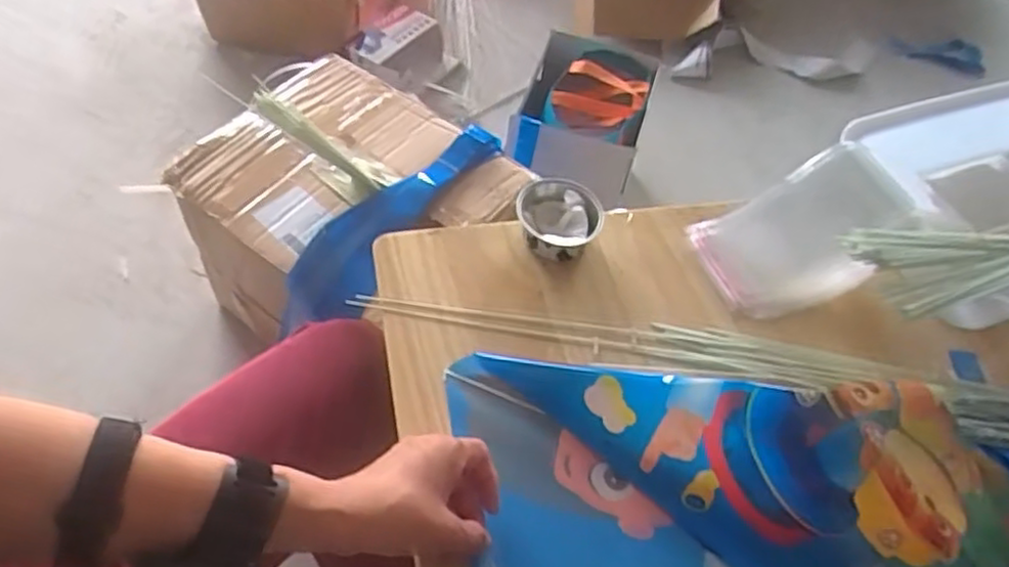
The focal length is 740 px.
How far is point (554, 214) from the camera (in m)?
0.692
